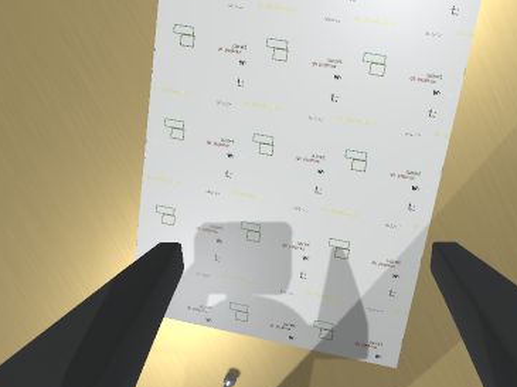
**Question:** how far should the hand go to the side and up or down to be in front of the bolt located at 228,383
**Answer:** Left: 55 millimetres; down: 202 millimetres

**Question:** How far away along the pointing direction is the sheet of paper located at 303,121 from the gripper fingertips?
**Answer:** Roughly 173 millimetres

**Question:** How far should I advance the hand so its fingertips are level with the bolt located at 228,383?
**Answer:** Roughly 134 millimetres

